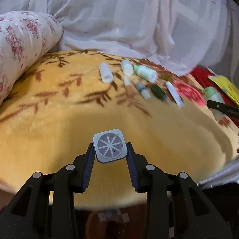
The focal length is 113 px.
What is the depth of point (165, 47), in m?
0.458
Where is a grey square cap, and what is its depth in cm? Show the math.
Pixel: (109, 146)
Opposite edges: (94, 150), (125, 142)
Apparent size = √((125 - 94)² + (150 - 142)²) = 32 px
Physical size ≈ 3.1 cm
Distance = focal length × physical size / apparent size = 113 × 3.1 / 32 = 10.9 cm
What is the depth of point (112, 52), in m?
0.525
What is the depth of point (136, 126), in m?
0.191
